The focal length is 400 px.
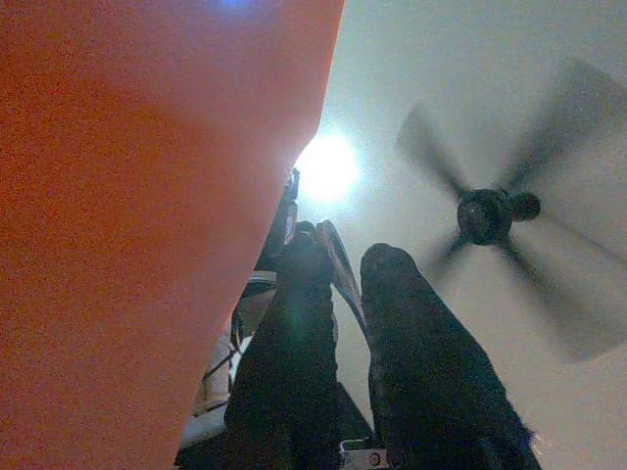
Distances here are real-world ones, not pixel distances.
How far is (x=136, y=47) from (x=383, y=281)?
0.071 m

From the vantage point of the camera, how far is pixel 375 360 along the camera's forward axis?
2.68 inches

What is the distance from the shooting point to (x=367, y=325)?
0.076 metres

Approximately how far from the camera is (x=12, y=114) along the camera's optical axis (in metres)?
0.069

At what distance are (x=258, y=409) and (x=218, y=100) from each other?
0.074 metres

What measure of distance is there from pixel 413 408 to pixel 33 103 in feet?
0.273

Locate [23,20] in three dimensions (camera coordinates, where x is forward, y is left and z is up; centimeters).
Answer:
(6.8, 5.1, 3.8)

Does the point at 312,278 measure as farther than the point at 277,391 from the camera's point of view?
Yes

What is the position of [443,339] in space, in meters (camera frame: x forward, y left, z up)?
(0.065, -0.020, -0.016)

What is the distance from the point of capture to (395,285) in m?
0.079

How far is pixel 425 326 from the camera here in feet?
0.222

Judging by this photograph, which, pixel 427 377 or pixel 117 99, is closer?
pixel 427 377

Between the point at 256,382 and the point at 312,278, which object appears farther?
the point at 312,278

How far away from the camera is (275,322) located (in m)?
0.073

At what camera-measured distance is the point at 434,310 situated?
7.1 cm

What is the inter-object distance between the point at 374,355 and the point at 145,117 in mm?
69

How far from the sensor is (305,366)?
65 millimetres

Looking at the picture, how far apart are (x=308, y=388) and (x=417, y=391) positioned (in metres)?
0.017

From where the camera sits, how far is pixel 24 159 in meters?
0.072

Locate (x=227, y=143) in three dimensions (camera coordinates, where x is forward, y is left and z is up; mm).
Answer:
(103, 23, 25)
